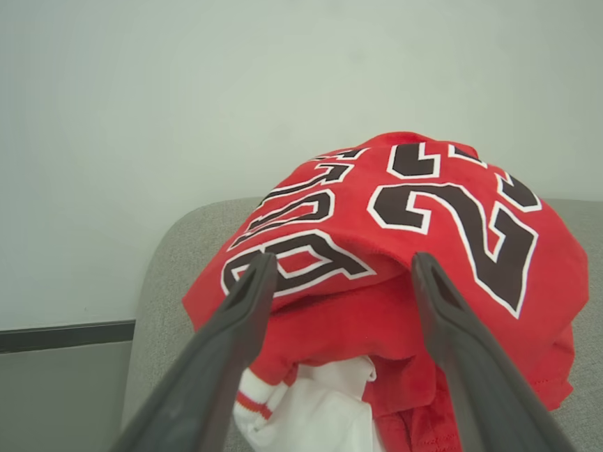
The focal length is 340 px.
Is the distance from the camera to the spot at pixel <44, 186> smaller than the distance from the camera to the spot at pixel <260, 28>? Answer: no
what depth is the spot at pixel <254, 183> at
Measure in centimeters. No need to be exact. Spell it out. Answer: fifty-one centimetres
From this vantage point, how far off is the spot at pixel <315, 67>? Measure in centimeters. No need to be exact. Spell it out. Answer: forty-three centimetres
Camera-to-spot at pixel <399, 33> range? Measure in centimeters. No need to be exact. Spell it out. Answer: forty-one centimetres
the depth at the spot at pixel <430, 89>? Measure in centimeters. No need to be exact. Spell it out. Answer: forty-five centimetres
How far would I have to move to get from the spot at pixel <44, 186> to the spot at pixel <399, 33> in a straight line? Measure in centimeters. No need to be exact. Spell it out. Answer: forty-seven centimetres
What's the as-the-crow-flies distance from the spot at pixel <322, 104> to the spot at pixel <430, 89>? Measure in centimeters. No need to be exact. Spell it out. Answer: fourteen centimetres
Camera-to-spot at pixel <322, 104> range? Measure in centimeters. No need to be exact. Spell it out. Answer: forty-five centimetres
